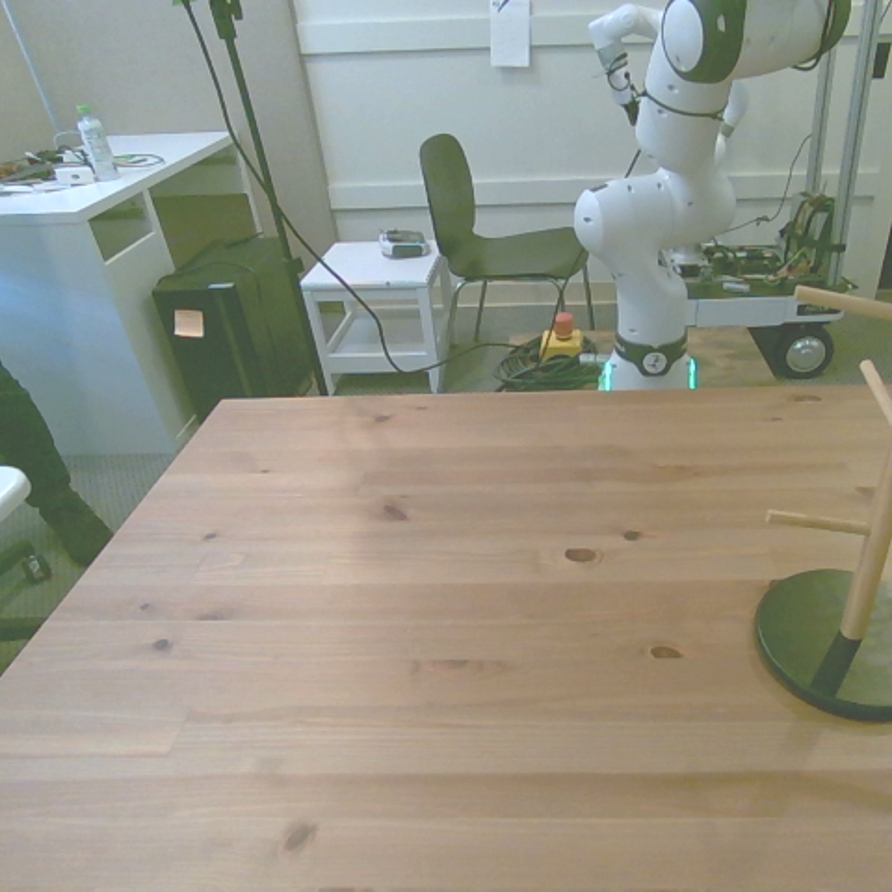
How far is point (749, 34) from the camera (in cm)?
73.3
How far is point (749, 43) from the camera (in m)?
0.740
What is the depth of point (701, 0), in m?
0.718
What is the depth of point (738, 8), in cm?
71.3
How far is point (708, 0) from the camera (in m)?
0.714
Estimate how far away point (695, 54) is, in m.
0.745
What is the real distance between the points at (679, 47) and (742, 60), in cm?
6.8
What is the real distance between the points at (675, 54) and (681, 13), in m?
0.038
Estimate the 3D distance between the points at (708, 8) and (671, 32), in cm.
4.9
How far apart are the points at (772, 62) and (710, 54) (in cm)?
8.3
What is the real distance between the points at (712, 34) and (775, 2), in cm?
7.4
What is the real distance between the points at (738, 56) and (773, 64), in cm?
5.7
